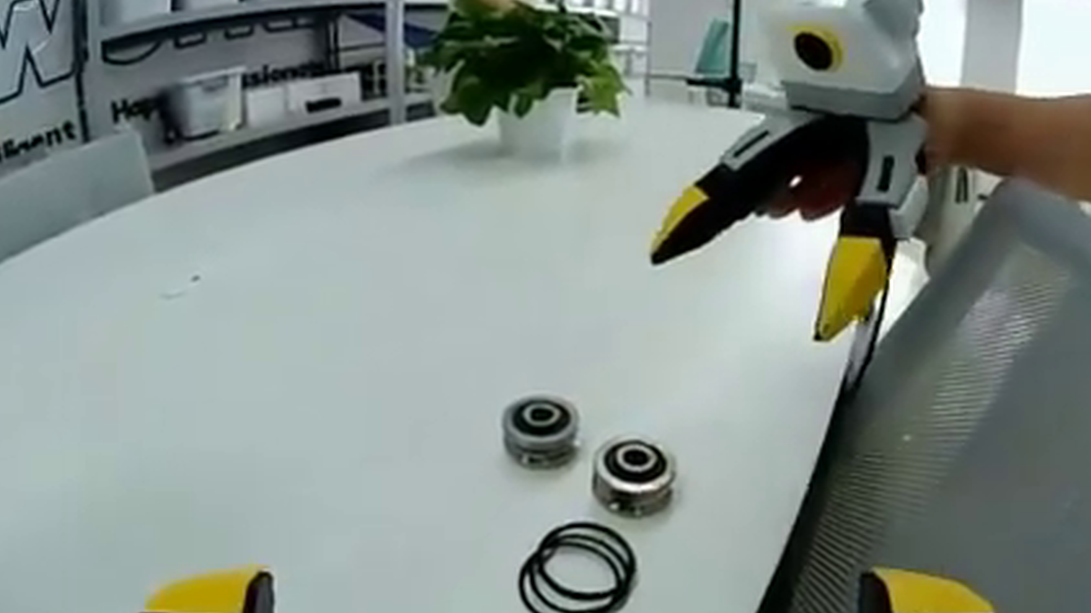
Input: What's the depth of the wheels in this frame (centimetres)?
Output: 28.7
Input: Would a ruler show one of the wheels as wider than 3 centimeters? (yes/no)
Output: yes
